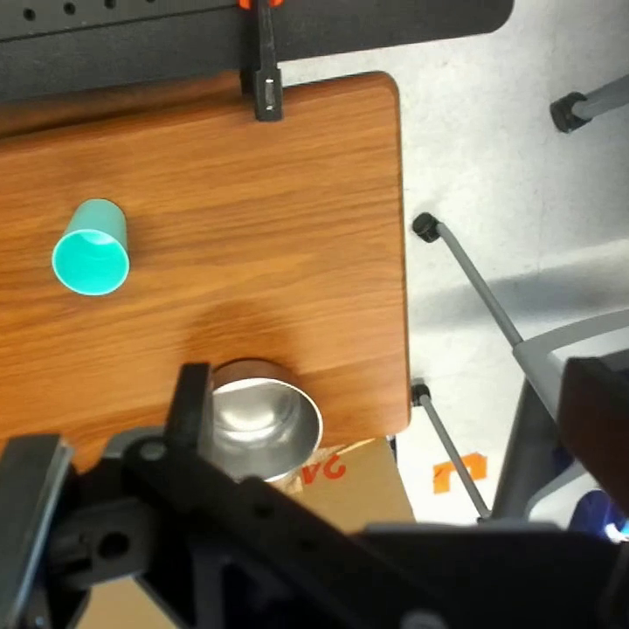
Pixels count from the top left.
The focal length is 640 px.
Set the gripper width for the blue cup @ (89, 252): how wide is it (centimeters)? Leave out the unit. 4.7
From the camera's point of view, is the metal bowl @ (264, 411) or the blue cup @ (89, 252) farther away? metal bowl
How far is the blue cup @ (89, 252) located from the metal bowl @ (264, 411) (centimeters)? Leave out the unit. 23.8
